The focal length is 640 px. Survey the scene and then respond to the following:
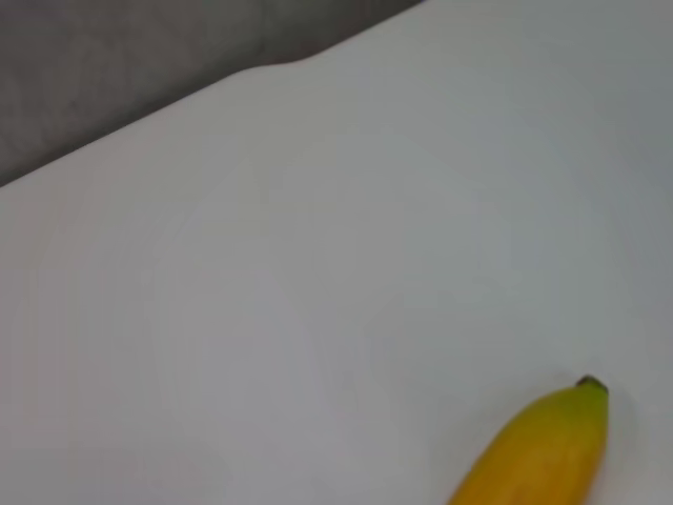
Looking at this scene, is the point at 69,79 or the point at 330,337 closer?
the point at 330,337

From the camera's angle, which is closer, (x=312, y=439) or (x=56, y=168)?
(x=312, y=439)

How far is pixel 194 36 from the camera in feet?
1.440

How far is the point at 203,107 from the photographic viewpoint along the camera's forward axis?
1.494 feet

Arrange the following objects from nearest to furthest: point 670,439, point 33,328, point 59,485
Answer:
point 670,439
point 59,485
point 33,328

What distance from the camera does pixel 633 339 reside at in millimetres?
267

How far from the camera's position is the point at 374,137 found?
0.390m

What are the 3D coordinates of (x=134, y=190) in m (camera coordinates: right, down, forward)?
(-0.129, -0.042, 0.425)

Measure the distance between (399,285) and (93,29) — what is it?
0.261 meters

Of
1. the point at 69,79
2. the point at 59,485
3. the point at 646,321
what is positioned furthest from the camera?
the point at 69,79

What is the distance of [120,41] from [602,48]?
0.987 feet

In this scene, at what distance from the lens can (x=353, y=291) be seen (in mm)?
324

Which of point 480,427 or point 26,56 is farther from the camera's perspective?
point 26,56

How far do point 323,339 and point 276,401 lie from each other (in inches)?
1.47

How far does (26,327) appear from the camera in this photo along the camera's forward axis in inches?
14.91

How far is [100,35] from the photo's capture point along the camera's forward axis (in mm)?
416

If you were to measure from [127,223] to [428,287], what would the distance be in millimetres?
204

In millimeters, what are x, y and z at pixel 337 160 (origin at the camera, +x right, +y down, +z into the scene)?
(5, -58, 388)

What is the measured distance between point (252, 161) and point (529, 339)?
21.1cm

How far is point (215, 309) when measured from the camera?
0.344m

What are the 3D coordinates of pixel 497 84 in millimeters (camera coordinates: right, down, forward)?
(101, -103, 388)

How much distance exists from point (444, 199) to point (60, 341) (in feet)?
0.748

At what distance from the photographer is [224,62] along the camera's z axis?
460mm
